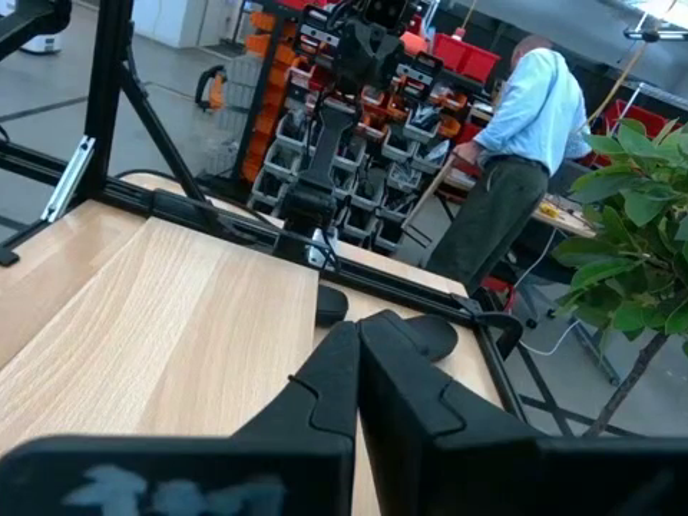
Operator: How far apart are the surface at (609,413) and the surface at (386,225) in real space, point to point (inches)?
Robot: Around 81.7 in.
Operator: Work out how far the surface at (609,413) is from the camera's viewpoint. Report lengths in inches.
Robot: Around 16.4 in.
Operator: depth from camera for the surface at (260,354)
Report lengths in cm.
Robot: Around 36.1 cm.
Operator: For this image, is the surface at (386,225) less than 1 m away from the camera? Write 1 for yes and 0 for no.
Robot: 0
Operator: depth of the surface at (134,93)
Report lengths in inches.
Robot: Around 26.7 in.
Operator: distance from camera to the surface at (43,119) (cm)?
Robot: Around 288.5 cm.
